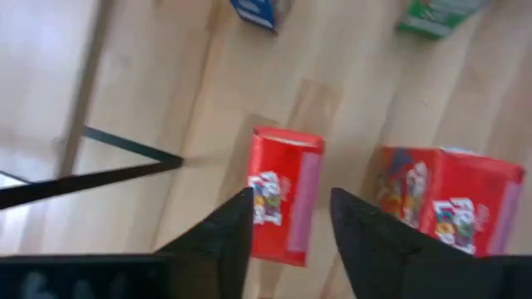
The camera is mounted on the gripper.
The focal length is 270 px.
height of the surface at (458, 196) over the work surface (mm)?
123

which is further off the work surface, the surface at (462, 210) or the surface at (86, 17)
surface at (86, 17)

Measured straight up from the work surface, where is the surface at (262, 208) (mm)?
128

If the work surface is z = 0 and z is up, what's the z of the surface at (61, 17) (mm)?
145

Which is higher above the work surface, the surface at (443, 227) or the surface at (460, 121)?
surface at (443, 227)

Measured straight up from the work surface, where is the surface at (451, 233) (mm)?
125

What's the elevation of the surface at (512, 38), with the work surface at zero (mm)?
0

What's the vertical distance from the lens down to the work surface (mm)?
268

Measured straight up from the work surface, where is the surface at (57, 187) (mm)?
145

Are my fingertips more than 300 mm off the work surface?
no

